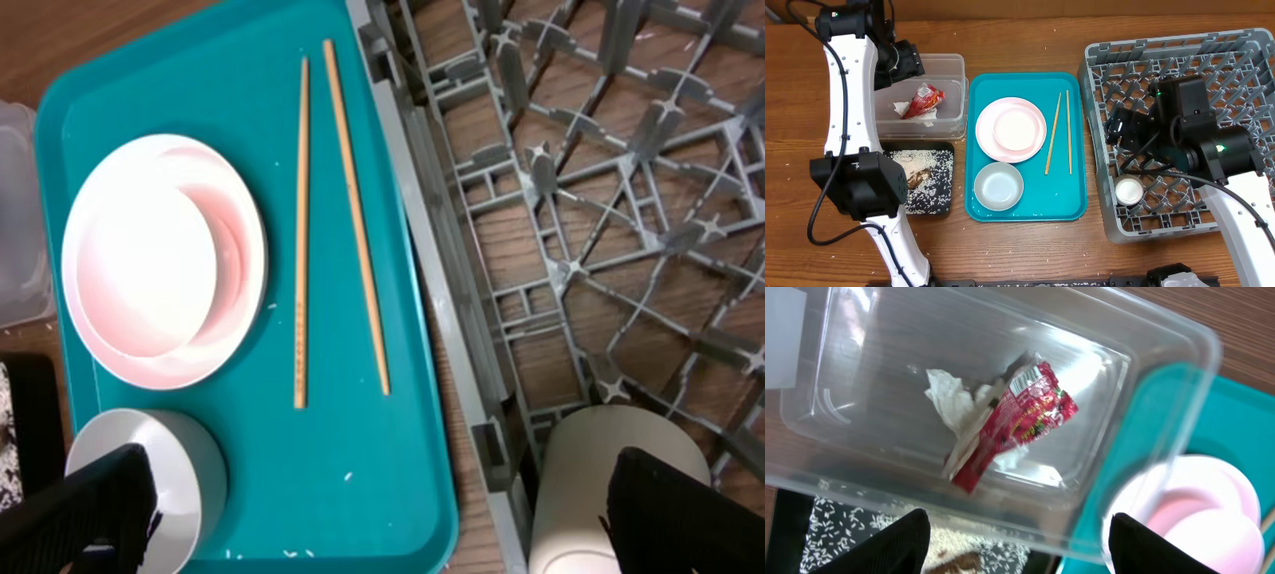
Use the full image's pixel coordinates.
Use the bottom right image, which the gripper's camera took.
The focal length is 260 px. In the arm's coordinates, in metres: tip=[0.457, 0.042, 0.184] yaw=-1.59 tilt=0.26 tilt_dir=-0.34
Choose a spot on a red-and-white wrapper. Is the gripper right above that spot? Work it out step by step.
Red-and-white wrapper: at (1016, 423)
Going straight down, the gripper lands at: (1007, 439)
Offset right in the picture ≈ 0.008 m
Offset up in the picture ≈ 0.013 m
Picture right, in the arm's axes = (cos(yaw), sin(yaw)) = (cos(-1.59), sin(-1.59)) = (-0.019, -1.000)
Picture up, in the arm's axes = (-sin(yaw), cos(yaw)) = (1.000, -0.019)
Move = offset right · picture right + offset up · picture up = 0.008 · (-0.019, -1.000) + 0.013 · (1.000, -0.019) = (0.013, -0.008) m
New position = tip + move = (0.457, 0.042) + (0.013, -0.008) = (0.470, 0.034) m
Length of the move = √(0.013² + (-0.008)²) = 0.015 m
Lined up (within 0.02 m)? 0.015 < 0.02, so yes
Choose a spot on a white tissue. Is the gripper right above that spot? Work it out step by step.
White tissue: at (952, 403)
Going straight down, the gripper lands at: (1007, 439)
Offset right in the picture ≈ -0.052 m
Offset up in the picture ≈ 0.027 m
Picture right, in the arm's axes = (cos(yaw), sin(yaw)) = (cos(-1.59), sin(-1.59)) = (-0.019, -1.000)
Picture up, in the arm's axes = (-sin(yaw), cos(yaw)) = (1.000, -0.019)
Move = offset right · picture right + offset up · picture up = -0.052 · (-0.019, -1.000) + 0.027 · (1.000, -0.019) = (0.028, 0.051) m
New position = tip + move = (0.457, 0.042) + (0.028, 0.051) = (0.485, 0.093) m
Length of the move = √(0.028² + 0.051²) = 0.058 m
Lined up (within 0.02 m)? 0.058 ≥ 0.02, so no
